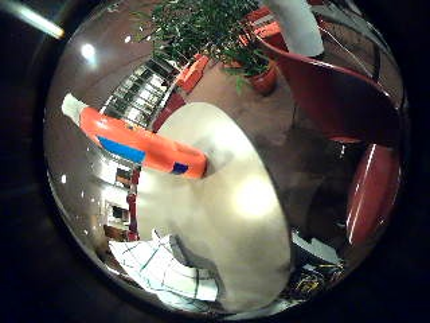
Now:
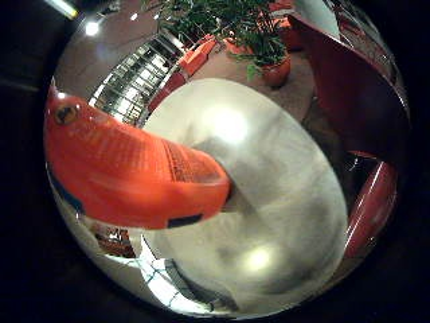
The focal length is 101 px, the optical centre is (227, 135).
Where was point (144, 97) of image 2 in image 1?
[146, 117]
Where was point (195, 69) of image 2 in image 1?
[192, 86]
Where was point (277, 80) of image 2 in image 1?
[265, 87]
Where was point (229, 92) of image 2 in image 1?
[207, 111]
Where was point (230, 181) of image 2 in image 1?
[206, 159]
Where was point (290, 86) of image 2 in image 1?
[280, 91]
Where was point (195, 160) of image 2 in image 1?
[187, 148]
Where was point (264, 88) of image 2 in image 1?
[256, 96]
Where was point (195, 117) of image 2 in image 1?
[190, 130]
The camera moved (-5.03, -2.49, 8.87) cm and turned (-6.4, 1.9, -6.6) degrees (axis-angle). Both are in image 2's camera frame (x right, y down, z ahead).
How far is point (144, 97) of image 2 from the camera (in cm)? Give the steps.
In image 1: (146, 117)
Lens distortion: too large to triangulate
Depth ≈ 358.8 cm
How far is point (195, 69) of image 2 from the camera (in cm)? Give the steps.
In image 1: (192, 86)
Lens distortion: too large to triangulate
Depth ≈ 351.8 cm
